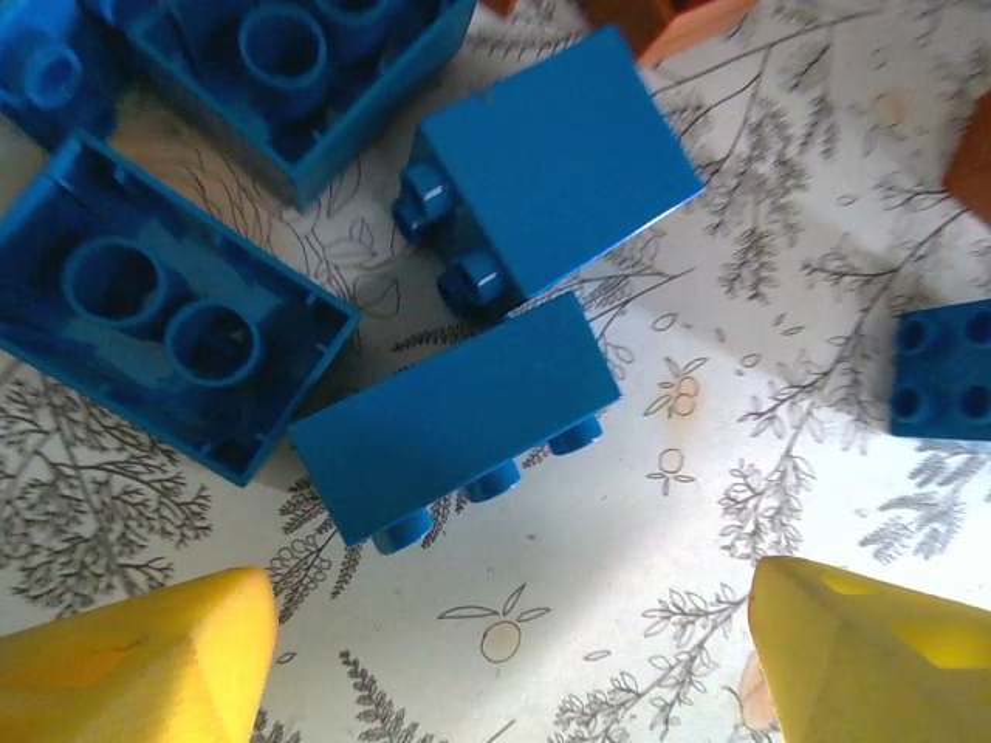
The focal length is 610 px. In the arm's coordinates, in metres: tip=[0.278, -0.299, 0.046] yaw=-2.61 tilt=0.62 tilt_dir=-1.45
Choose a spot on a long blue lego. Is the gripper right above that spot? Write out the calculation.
Long blue lego: pixel (135, 301)
Going straight down, the gripper lands at: (474, 560)
Gap right in the image: about -0.057 m
Gap up in the image: about 0.046 m
Image right, in the arm's axes = (cos(yaw), sin(yaw)) = (cos(-2.61), sin(-2.61)) = (-0.862, -0.507)
Image up, in the arm's axes = (-sin(yaw), cos(yaw)) = (0.507, -0.862)
Move = gap right * image right + gap up * image up = -0.057 * (-0.862, -0.507) + 0.046 * (0.507, -0.862) = (0.072, -0.011) m
Target = tip + move = (0.278, -0.299) + (0.072, -0.011) = (0.350, -0.310) m
Distance to move = sqrt(0.072^2 + (-0.011)^2) = 0.073 m
Lined up (within 0.02 m)? 0.073 >= 0.02, so no
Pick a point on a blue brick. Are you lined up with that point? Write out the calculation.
Blue brick: pixel (528, 178)
Going straight down, the gripper lands at: (474, 560)
Gap right in the image: about 0.002 m
Gap up in the image: about 0.064 m
Image right, in the arm's axes = (cos(yaw), sin(yaw)) = (cos(-2.61), sin(-2.61)) = (-0.862, -0.507)
Image up, in the arm's axes = (-sin(yaw), cos(yaw)) = (0.507, -0.862)
Move = gap right * image right + gap up * image up = 0.002 * (-0.862, -0.507) + 0.064 * (0.507, -0.862) = (0.031, -0.056) m
Target = tip + move = (0.278, -0.299) + (0.031, -0.056) = (0.309, -0.355) m
Distance to move = sqrt(0.031^2 + (-0.056)^2) = 0.064 m
Lined up (within 0.02 m)? 0.064 >= 0.02, so no
